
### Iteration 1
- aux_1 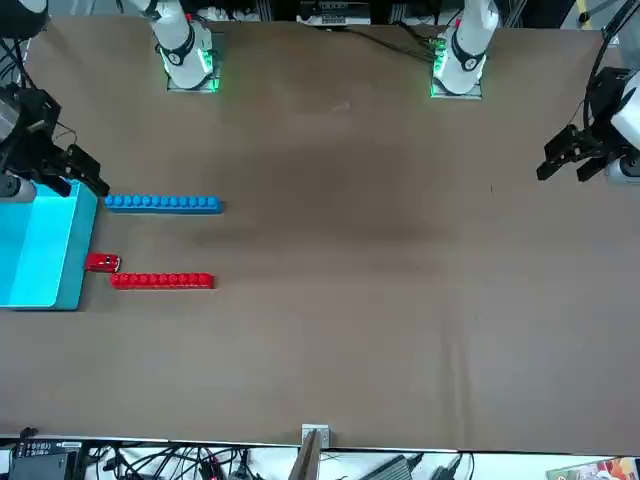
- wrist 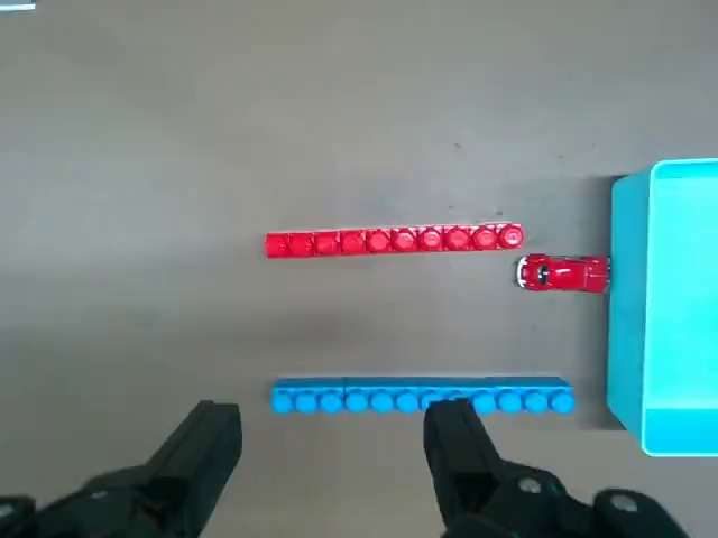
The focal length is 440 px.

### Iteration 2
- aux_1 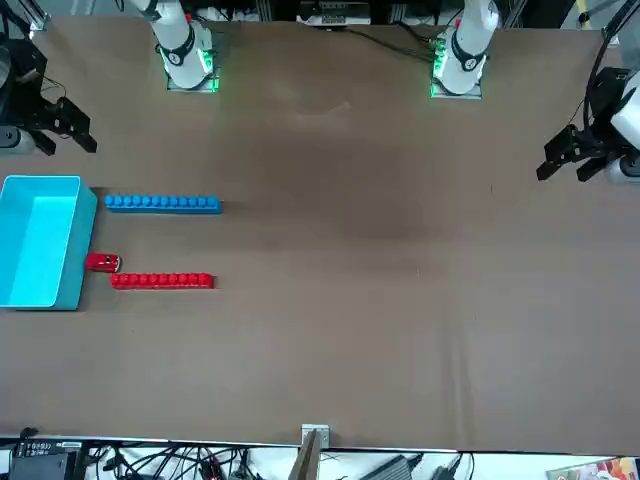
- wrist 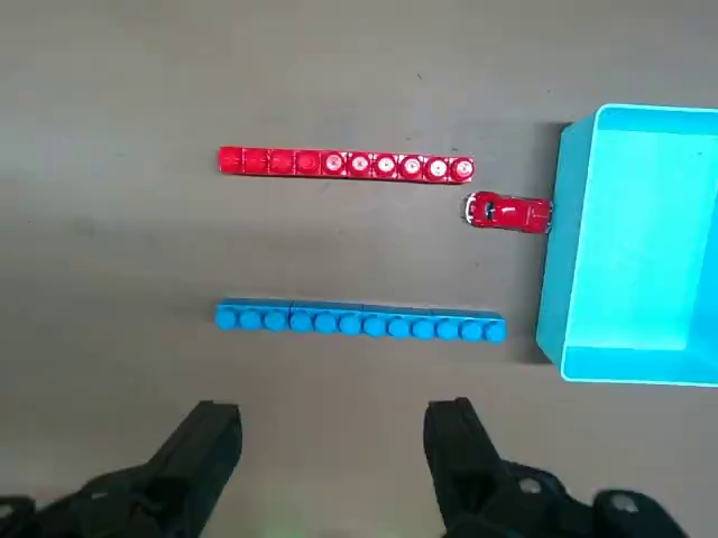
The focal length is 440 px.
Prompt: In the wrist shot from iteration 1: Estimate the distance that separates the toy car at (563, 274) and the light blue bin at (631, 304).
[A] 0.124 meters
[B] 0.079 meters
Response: B

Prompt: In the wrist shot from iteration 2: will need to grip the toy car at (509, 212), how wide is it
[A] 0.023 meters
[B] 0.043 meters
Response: B

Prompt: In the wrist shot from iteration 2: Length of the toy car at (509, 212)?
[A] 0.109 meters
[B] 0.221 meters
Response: A

